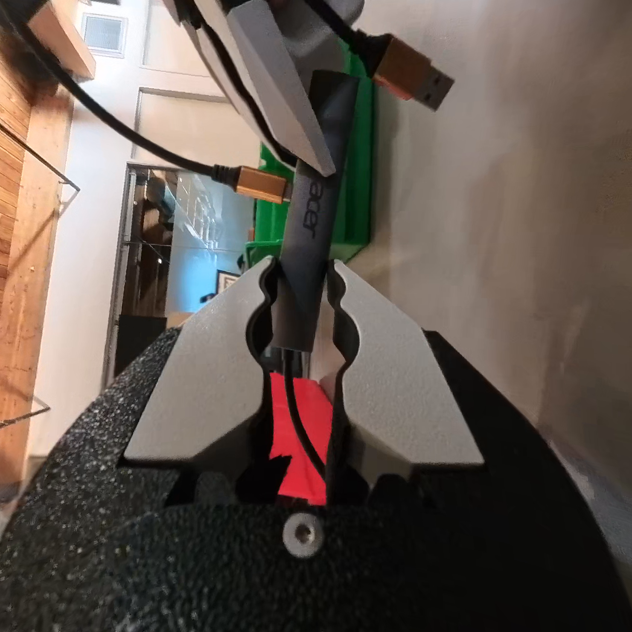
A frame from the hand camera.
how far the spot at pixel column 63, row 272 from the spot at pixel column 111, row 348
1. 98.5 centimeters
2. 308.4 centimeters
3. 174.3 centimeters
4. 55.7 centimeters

1. 98.5 centimeters

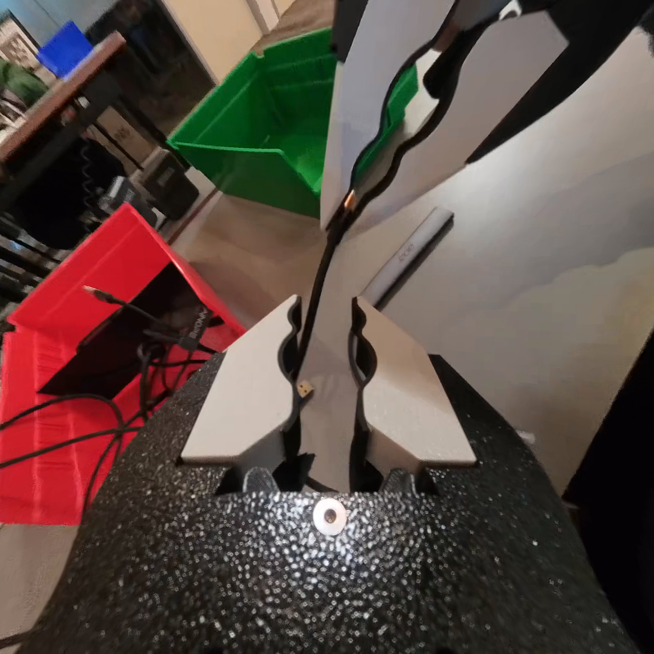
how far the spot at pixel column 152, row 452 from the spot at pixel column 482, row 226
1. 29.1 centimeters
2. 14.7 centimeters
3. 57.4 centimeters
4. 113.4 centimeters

1. 29.1 centimeters

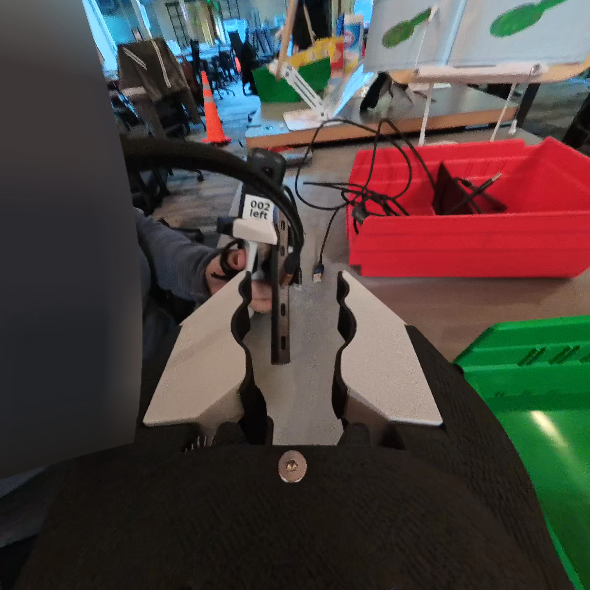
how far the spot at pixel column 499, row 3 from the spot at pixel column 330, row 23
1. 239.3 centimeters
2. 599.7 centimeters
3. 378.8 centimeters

1. 239.3 centimeters

